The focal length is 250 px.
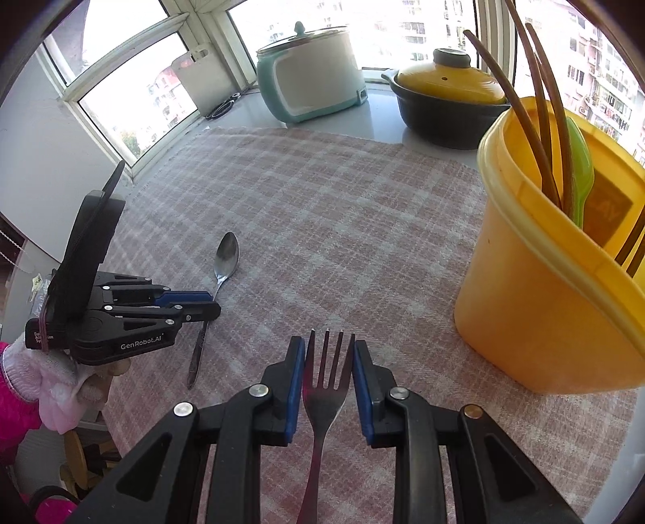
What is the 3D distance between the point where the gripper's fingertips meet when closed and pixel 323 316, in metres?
0.067

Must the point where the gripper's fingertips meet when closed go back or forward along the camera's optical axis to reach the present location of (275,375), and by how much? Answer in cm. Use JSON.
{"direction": "back", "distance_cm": 3.9}

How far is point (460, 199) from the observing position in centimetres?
21.2

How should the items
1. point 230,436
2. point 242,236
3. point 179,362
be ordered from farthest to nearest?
point 242,236
point 179,362
point 230,436

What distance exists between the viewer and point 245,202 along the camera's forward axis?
0.289m

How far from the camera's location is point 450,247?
0.634 feet

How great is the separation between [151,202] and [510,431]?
0.617m

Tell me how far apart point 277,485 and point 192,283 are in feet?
0.724

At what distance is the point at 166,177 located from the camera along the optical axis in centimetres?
42.4

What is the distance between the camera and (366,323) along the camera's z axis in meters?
0.185

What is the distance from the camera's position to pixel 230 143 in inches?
15.52

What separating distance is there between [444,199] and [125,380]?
426 millimetres

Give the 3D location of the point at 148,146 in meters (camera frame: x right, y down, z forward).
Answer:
(-0.518, -0.395, 0.514)

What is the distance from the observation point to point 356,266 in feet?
0.685

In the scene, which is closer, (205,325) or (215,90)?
(205,325)

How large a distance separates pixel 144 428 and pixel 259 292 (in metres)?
0.213

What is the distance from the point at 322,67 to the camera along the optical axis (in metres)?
0.272

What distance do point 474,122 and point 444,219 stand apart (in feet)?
0.428

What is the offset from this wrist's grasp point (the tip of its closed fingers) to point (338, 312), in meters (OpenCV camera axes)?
(0.010, -0.012, 0.065)

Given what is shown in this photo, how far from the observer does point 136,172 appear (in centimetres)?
50.0

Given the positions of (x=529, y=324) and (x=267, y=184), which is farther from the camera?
(x=267, y=184)

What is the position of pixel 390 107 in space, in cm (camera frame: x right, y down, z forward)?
(10.9, -28.9, 33.0)

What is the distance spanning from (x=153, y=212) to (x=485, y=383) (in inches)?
20.74

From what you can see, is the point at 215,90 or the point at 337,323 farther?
the point at 215,90

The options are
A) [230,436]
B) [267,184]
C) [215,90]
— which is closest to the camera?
[230,436]

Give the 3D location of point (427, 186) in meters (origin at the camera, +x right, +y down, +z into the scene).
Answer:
(0.107, -0.098, 0.229)

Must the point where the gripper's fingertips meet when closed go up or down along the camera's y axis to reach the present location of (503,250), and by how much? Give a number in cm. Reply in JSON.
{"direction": "up", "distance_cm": 4.7}
